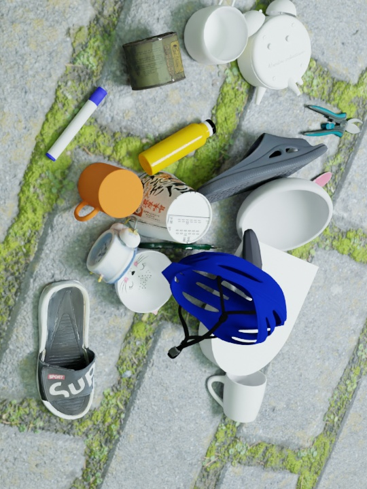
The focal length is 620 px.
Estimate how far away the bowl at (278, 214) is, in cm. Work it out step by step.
Edges: (236, 214), (332, 214)
True size across the line of sight: about 18.0 cm
Apparent size = 332 - 236 = 96 px
Distance from the camera = focal length * true size / apparent size = 620 * 18.0 / 96 = 116.2 cm
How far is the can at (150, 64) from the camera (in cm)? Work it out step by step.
Edges: (126, 69), (181, 54)
True size across the line of sight: about 9.2 cm
Apparent size = sqrt((181 - 126)^2 + (69 - 54)^2) = 57 px
Distance from the camera = focal length * true size / apparent size = 620 * 9.2 / 57 = 100.1 cm
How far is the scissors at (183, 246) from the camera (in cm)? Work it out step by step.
Edges: (138, 245), (218, 246)
True size across the line of sight: about 14.6 cm
Apparent size = sqrt((218 - 138)^2 + (246 - 245)^2) = 80 px
Distance from the camera = focal length * true size / apparent size = 620 * 14.6 / 80 = 113.2 cm
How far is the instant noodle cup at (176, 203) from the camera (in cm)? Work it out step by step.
Edges: (129, 216), (212, 216)
True size across the line of sight: about 14.1 cm
Apparent size = 212 - 129 = 83 px
Distance from the camera = focal length * true size / apparent size = 620 * 14.1 / 83 = 105.3 cm
